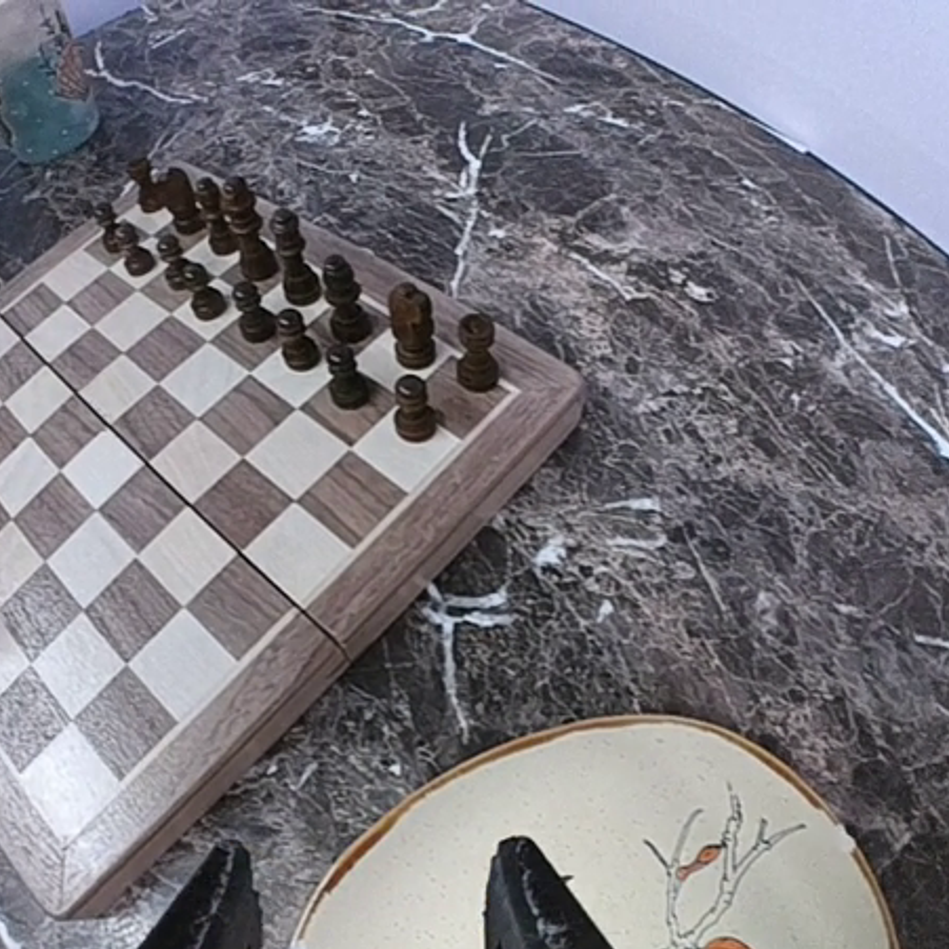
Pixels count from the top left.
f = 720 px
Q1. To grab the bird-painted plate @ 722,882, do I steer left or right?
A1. Right!

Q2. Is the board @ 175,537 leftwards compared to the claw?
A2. Yes

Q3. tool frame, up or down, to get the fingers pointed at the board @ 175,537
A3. Move the gripper down.

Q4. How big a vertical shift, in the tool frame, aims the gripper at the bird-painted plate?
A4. About 10.8 cm down.

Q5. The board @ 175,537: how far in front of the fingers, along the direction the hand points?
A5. Around 17.4 cm forward.

